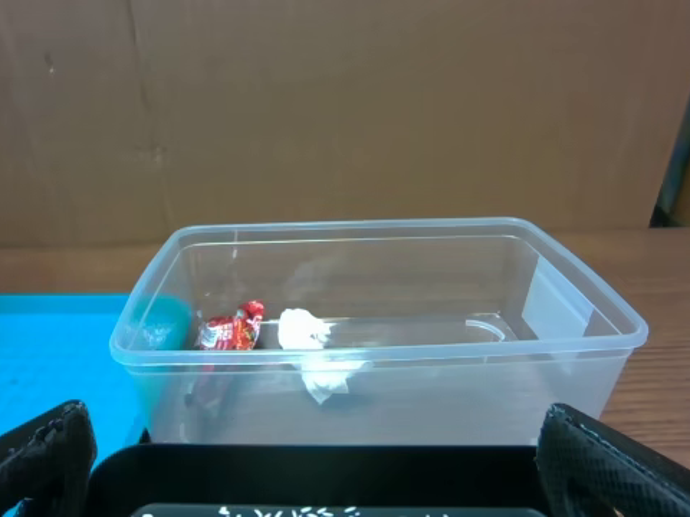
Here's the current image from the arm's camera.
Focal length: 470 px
[request] Distance from the jaw tips to the smooth teal tray at pixel [9, 356] along the approach axis?
[reply] 0.261 m.
[request] Please report the left/right offset of the smooth teal tray at pixel [9, 356] from the gripper.
[reply] Left 0.271 m.
